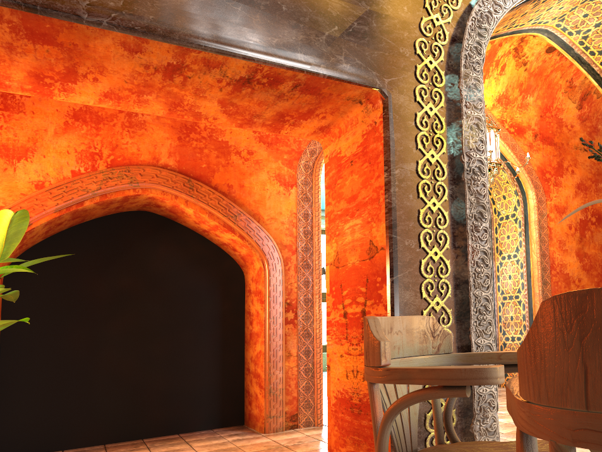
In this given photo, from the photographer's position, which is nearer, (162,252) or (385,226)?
(385,226)

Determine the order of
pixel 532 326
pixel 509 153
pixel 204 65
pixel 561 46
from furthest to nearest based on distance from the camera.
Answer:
pixel 509 153 > pixel 561 46 > pixel 204 65 > pixel 532 326

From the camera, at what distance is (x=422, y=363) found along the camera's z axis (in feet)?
6.89

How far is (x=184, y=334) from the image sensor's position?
6.90 m

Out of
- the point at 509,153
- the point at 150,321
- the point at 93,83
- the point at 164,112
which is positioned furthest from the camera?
the point at 509,153

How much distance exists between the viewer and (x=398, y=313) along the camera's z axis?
3424 millimetres

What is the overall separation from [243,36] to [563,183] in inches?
272

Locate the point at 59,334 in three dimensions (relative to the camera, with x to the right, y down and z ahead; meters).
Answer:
(-2.50, 1.19, 6.51)

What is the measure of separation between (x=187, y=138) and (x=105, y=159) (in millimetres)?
839

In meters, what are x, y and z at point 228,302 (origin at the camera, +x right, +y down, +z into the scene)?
(-0.86, 0.97, 7.14)

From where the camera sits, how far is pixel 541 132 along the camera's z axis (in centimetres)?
846

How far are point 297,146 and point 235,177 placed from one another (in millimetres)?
870

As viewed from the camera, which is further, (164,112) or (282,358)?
(282,358)

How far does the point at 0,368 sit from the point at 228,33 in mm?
4639

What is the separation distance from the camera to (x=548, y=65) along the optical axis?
8017 millimetres

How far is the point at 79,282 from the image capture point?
262 inches

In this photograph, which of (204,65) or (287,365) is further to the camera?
(287,365)

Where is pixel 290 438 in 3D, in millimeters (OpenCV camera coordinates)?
(-84, 2251, 5763)

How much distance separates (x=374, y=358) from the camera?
5.50 ft

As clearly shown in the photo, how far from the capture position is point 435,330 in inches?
84.2

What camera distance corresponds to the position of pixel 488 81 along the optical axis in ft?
26.0

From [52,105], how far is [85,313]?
219cm

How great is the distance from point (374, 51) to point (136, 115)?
3.44 metres
